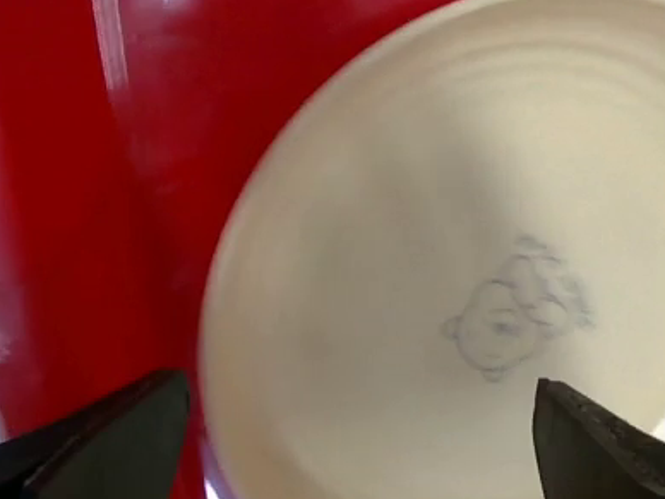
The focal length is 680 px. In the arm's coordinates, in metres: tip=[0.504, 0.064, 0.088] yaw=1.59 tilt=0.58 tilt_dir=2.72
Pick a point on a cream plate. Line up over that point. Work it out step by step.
Cream plate: at (571, 180)
Where the gripper would land: (314, 310)
Gap right in the image: about 0.077 m
Gap up in the image: about 0.036 m
Image right, in the arm's axes = (cos(yaw), sin(yaw)) = (cos(1.59), sin(1.59)) = (-0.019, 1.000)
Image up, in the arm's axes = (-sin(yaw), cos(yaw)) = (-1.000, -0.019)
Move = gap right * image right + gap up * image up = 0.077 * (-0.019, 1.000) + 0.036 * (-1.000, -0.019) = (-0.037, 0.076) m
New position = tip + move = (0.504, 0.064) + (-0.037, 0.076) = (0.467, 0.140) m
Distance to move = sqrt((-0.037)^2 + 0.076^2) = 0.085 m
Lined up before the move (within 0.02 m)? 0.085 >= 0.02, so no
